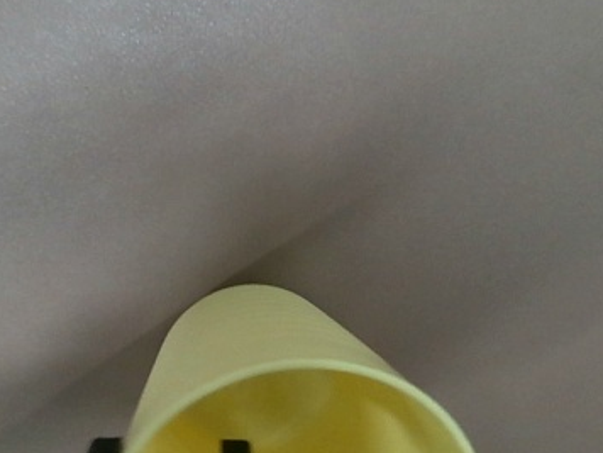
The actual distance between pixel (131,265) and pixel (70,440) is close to 2.5 inches.
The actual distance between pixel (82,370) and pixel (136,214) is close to 2.1 inches.
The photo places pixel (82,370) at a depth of 7.9 inches.
